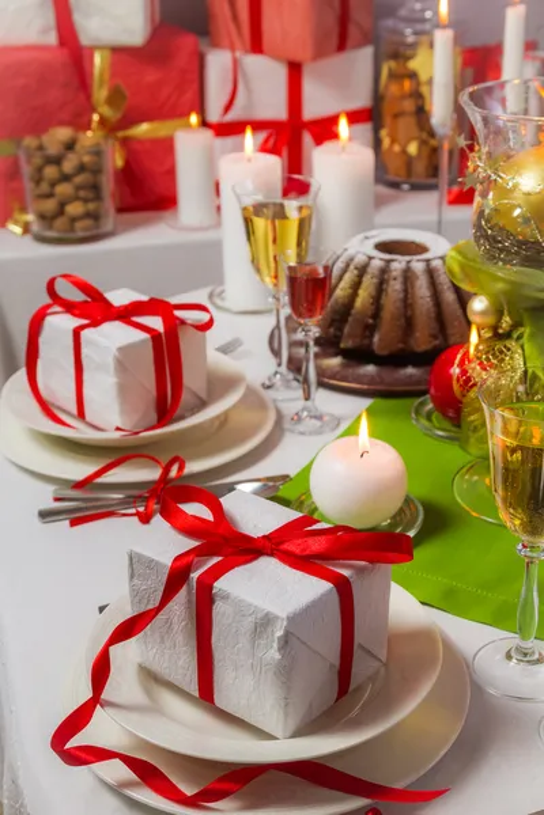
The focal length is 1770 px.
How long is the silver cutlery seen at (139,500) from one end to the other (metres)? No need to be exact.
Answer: 0.2 m.
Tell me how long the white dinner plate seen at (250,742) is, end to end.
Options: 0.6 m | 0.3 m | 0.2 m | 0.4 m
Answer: 0.2 m
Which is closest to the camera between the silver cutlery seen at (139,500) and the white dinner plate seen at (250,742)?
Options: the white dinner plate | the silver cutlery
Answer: the white dinner plate
